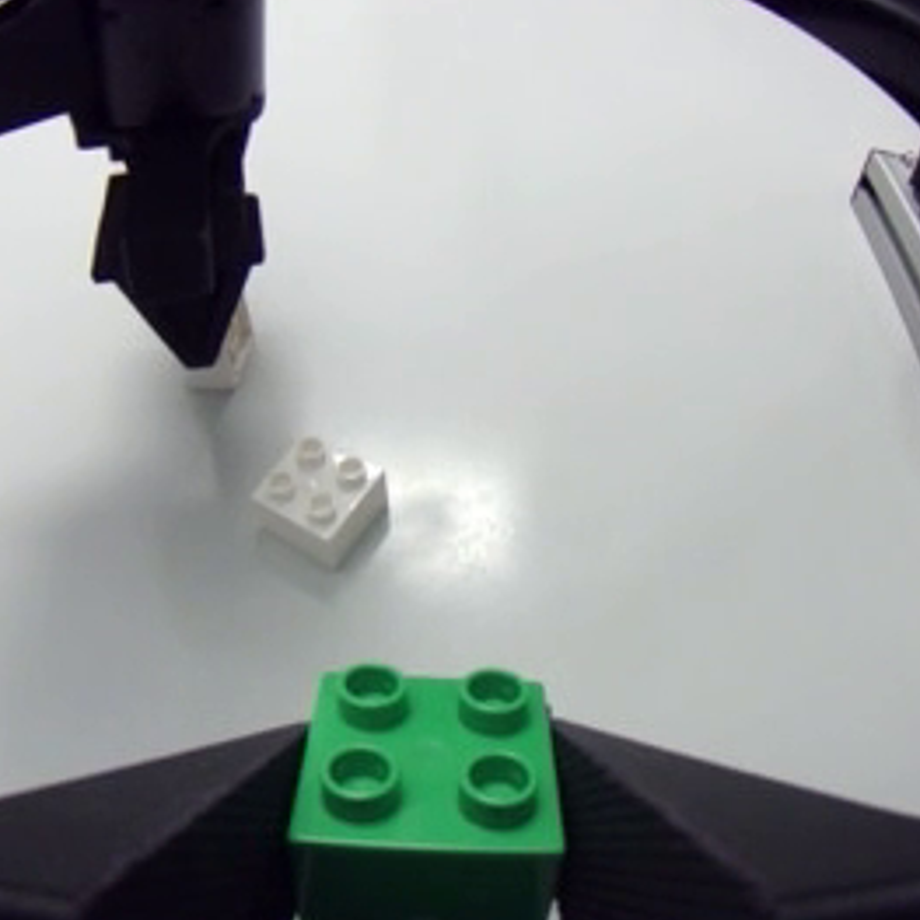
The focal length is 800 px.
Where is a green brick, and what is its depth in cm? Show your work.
Pixel: (425, 827)
Opposite edges: (300, 795), (558, 809)
Size in pixels = sqrt((558 - 300)^2 + (809 - 795)^2) = 258 px
Real size: about 2.9 cm
Depth = focal length * real size / size in pixels = 800 * 2.9 / 258 = 9.0 cm
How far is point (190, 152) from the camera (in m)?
0.192
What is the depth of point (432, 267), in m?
0.330
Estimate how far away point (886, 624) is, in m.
0.239
